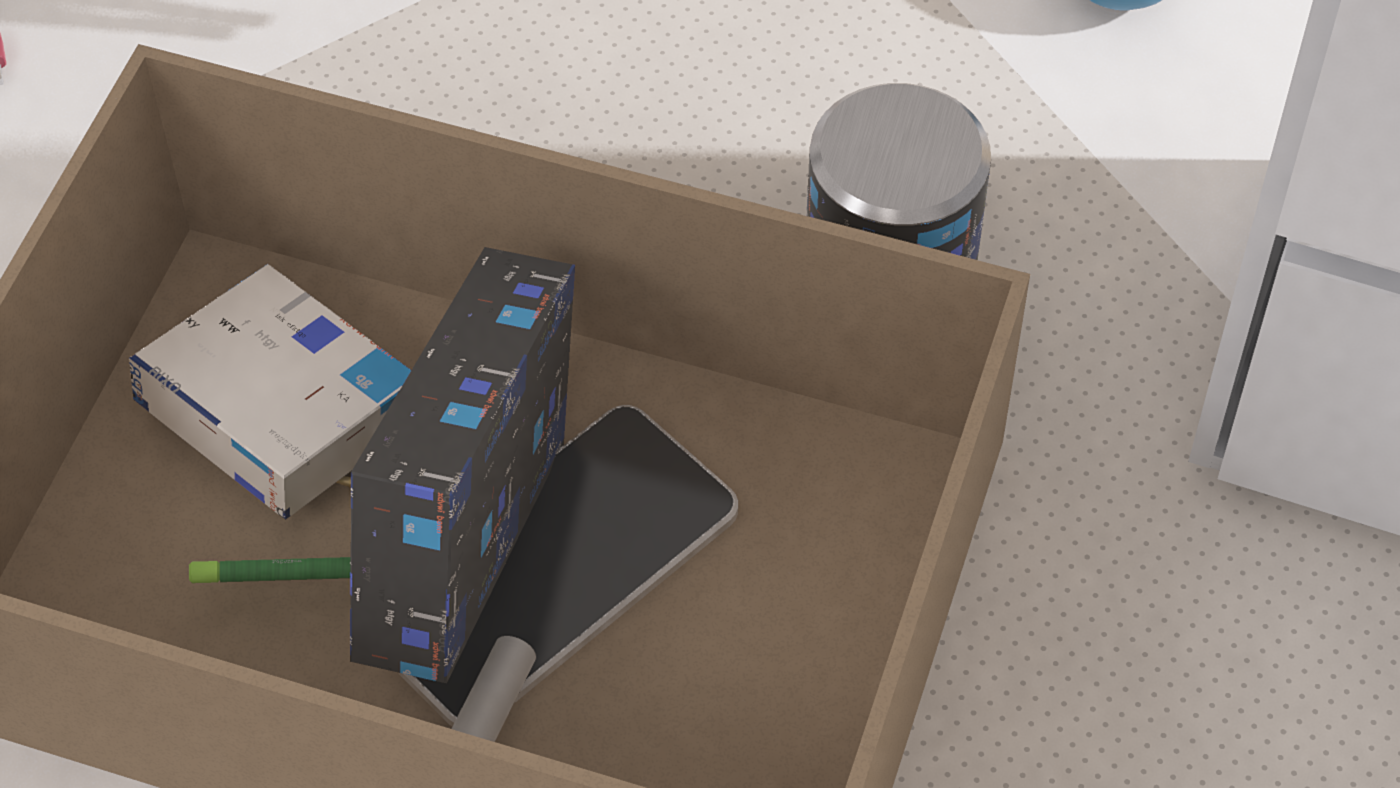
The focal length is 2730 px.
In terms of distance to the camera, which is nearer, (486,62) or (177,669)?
(177,669)

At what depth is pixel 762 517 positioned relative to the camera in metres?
1.14

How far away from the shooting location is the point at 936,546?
0.99 meters

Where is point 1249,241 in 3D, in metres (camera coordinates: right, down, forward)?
(0.207, -0.057, 1.027)

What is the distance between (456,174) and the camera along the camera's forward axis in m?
1.12

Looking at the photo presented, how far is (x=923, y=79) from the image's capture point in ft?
4.18

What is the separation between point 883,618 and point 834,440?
88mm

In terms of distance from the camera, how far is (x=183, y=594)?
1.12 meters

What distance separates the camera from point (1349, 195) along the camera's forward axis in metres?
0.77

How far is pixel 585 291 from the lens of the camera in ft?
3.81

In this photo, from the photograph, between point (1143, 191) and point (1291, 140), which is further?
point (1143, 191)

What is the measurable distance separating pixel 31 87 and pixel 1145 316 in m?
0.52

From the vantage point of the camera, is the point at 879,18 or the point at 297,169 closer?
the point at 297,169

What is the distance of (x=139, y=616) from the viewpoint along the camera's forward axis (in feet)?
3.65

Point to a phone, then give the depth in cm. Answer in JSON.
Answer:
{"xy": [592, 547], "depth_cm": 112.0}

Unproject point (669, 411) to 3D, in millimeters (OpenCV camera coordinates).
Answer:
(-13, 7, 1167)

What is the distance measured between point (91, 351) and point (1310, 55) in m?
0.52

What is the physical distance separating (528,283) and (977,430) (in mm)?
195
